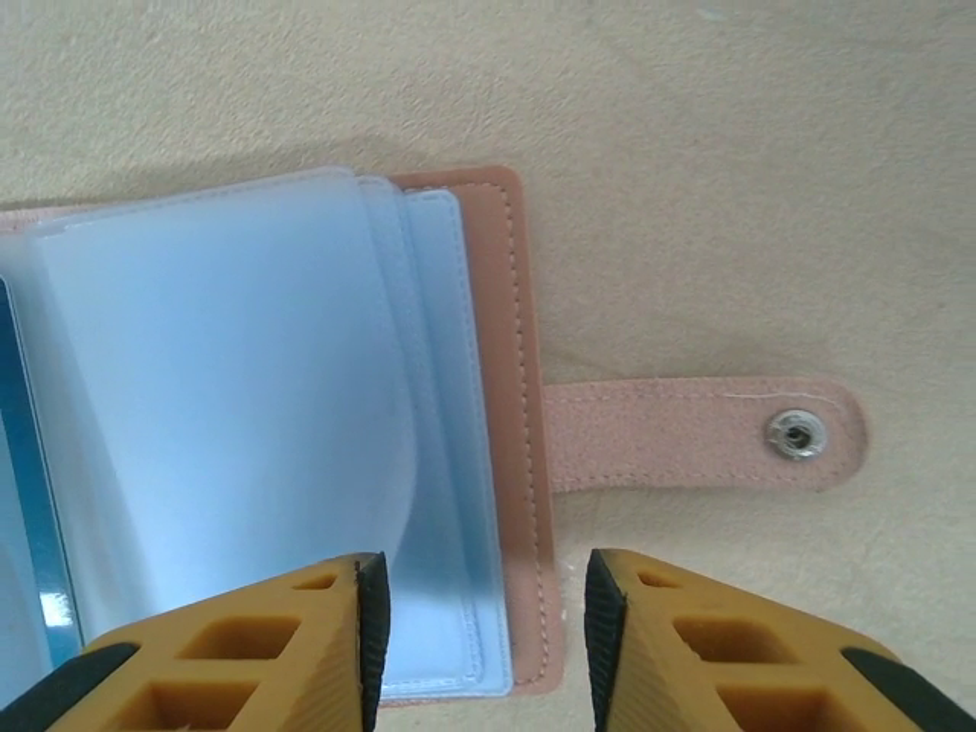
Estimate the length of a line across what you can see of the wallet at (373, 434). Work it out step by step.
Actual size ≈ 16.0 cm
Endpoints: (41, 440), (865, 426)
Apparent size = √((865 − 41)² + (440 − 426)²) = 824 px
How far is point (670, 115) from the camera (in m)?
0.113
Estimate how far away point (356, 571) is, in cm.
8.2
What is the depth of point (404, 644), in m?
0.115
